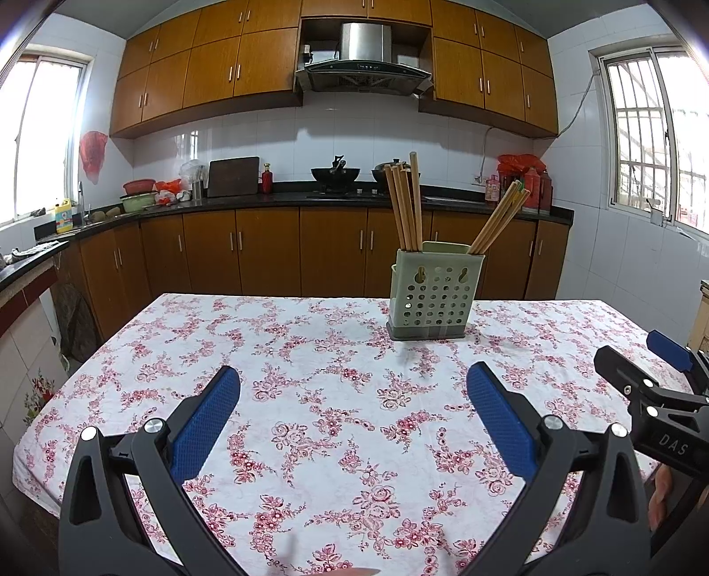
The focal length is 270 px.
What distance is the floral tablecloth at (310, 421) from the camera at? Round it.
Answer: 0.26 meters
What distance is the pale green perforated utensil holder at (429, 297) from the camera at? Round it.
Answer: 0.39 meters
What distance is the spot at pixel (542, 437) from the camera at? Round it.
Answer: 0.06 meters
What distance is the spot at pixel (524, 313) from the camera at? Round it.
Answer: 0.51 meters
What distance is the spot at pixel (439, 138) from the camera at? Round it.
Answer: 1.82 meters
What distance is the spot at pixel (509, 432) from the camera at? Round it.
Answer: 0.07 meters
